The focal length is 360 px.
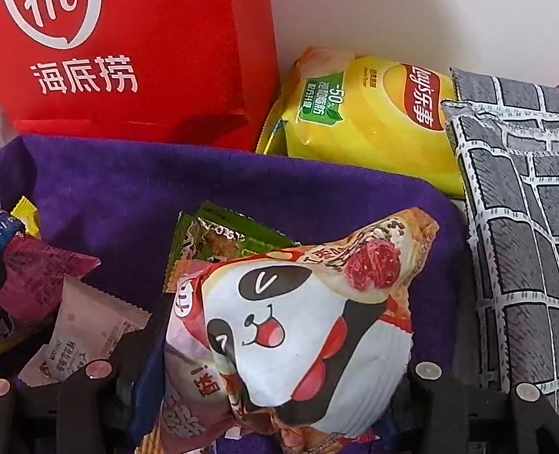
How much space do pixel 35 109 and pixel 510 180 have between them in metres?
0.33

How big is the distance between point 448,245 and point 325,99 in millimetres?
120

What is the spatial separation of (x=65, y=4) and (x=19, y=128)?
15.1cm

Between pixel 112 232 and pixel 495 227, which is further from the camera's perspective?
pixel 112 232

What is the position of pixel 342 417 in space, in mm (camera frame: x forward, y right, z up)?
(66, 14, -40)

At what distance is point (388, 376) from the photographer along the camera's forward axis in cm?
6.9

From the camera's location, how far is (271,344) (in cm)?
6.9

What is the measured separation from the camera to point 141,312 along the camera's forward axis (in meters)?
0.16

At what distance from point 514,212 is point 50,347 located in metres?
0.24

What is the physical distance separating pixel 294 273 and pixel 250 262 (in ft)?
0.04

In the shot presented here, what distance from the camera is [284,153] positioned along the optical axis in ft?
0.74

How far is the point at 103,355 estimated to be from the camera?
0.15 m

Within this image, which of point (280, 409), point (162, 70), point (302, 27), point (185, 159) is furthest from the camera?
point (302, 27)

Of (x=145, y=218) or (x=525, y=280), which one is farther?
(x=145, y=218)

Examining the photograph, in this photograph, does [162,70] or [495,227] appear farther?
[162,70]

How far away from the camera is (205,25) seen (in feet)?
0.50

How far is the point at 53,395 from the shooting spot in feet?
0.21

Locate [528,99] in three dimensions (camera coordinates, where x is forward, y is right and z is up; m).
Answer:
(0.200, 0.185, 0.090)

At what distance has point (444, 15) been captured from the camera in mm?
231

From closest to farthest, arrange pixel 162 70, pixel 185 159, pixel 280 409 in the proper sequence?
1. pixel 280 409
2. pixel 162 70
3. pixel 185 159

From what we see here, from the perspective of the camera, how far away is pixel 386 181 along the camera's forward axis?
0.653 feet

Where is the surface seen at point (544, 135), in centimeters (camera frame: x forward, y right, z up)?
(19.0, 18.6, 6.1)

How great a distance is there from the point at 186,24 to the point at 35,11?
106mm
